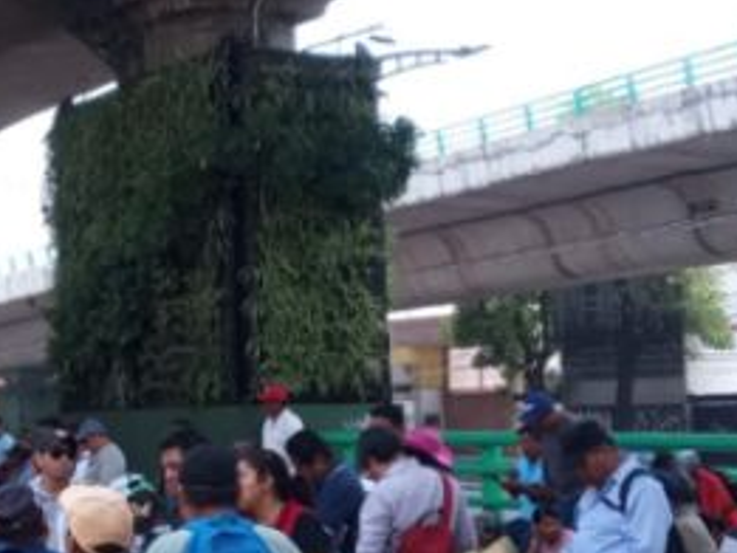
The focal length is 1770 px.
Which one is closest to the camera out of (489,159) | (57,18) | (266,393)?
(266,393)

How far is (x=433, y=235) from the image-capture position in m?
42.0

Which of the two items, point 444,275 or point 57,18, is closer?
point 57,18

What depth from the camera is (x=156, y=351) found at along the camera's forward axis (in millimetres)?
16344

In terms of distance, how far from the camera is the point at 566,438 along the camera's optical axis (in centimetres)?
833

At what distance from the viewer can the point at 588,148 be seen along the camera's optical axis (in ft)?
114

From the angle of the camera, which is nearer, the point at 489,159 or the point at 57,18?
the point at 57,18

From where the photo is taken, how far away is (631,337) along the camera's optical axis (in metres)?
58.5

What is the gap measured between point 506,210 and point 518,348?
2044 cm

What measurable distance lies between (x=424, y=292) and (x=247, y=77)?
1131 inches

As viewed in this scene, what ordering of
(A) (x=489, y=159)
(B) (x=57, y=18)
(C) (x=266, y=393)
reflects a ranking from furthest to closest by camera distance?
(A) (x=489, y=159) > (B) (x=57, y=18) > (C) (x=266, y=393)

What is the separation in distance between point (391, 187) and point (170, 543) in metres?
10.3

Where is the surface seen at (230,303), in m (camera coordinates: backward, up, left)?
(-15.85, -0.24, 1.25)

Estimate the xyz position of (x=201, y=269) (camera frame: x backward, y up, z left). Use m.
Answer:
(-15.98, 0.06, 1.51)

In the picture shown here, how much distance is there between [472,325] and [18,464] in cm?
4675

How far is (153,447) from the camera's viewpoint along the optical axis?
16.2m

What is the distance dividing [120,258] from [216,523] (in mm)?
10253

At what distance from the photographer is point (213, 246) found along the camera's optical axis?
16.0 metres

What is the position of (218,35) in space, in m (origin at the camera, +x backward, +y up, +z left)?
(-15.93, 2.18, 1.35)

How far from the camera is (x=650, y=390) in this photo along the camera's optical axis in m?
59.2

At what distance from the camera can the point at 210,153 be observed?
15607 mm

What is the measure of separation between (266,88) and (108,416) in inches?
139
